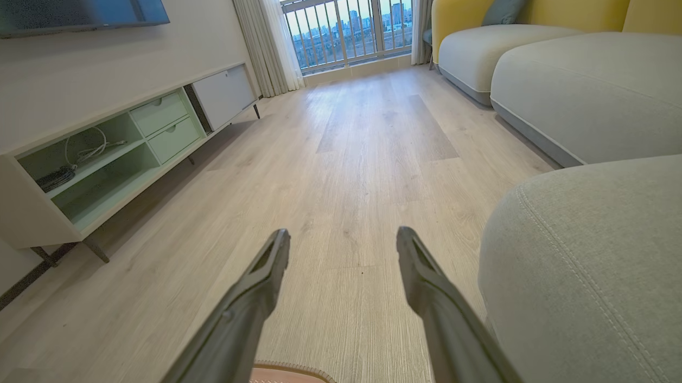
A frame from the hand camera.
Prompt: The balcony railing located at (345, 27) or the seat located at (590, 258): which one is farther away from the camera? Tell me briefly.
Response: Probably the balcony railing.

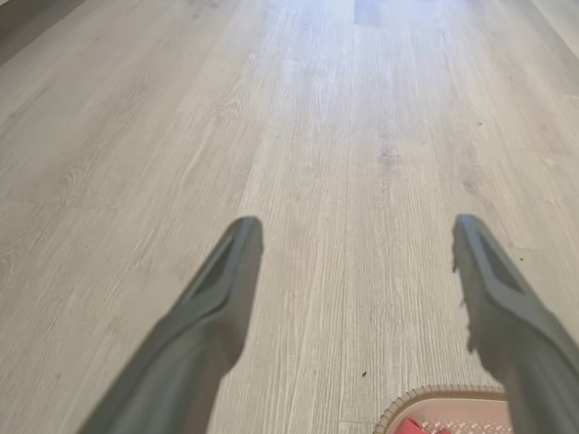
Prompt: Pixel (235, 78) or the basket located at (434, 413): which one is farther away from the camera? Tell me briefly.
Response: Probably pixel (235, 78).

